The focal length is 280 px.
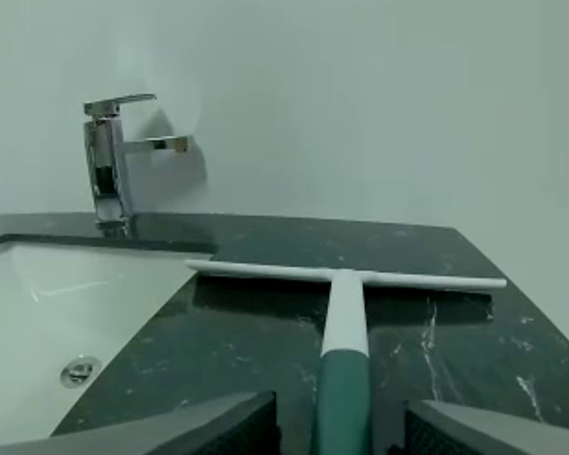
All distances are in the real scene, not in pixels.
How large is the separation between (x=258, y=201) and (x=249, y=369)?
28.4 cm

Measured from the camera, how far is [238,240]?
29.4cm

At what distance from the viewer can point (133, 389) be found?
0.401 feet

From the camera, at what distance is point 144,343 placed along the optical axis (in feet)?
0.509

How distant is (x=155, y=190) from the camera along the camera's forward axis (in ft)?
1.397

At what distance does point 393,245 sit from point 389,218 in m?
0.152

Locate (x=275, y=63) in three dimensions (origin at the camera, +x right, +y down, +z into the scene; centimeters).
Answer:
(-1.8, -20.7, 33.7)

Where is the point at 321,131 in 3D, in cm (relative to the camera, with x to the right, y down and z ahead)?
(4.4, -12.3, 35.0)

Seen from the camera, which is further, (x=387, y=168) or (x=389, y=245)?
(x=387, y=168)

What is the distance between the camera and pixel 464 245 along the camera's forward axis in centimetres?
22.3

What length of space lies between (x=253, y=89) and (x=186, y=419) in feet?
1.202

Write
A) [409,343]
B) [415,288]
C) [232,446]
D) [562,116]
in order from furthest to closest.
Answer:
[562,116]
[415,288]
[409,343]
[232,446]

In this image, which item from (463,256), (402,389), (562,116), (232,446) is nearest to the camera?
(232,446)

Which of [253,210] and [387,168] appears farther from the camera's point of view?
[253,210]

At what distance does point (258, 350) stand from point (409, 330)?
0.298ft

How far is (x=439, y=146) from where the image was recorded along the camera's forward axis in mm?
319

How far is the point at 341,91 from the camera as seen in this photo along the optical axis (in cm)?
32.9

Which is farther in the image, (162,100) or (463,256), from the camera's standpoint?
(162,100)

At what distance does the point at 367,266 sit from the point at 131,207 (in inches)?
15.23

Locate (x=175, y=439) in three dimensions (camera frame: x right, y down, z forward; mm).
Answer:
(-30, 52, 59)

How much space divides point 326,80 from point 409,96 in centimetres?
10.5

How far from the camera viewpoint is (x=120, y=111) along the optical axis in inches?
15.88

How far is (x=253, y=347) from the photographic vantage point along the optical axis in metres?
0.149
